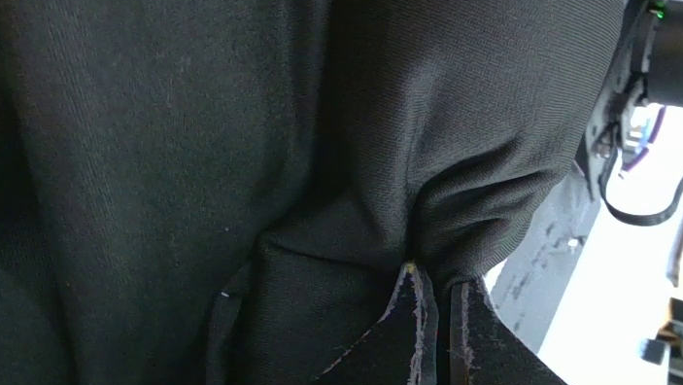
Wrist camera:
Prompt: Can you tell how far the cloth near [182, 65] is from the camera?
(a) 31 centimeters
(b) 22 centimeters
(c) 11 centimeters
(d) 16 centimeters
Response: (c) 11 centimeters

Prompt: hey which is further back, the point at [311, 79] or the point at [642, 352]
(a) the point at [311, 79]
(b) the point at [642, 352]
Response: (b) the point at [642, 352]

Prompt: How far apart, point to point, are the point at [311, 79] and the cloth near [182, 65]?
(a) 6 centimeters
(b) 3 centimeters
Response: (b) 3 centimeters

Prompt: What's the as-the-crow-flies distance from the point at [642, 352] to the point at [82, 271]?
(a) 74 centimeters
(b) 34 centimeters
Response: (a) 74 centimeters

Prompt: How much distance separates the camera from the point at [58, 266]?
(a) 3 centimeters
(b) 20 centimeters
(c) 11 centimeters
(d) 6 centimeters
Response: (c) 11 centimeters

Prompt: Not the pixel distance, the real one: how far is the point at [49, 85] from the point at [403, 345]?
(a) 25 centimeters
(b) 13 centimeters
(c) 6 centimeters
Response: (c) 6 centimeters

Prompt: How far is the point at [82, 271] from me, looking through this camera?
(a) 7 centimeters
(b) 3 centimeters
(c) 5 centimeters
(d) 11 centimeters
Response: (d) 11 centimeters

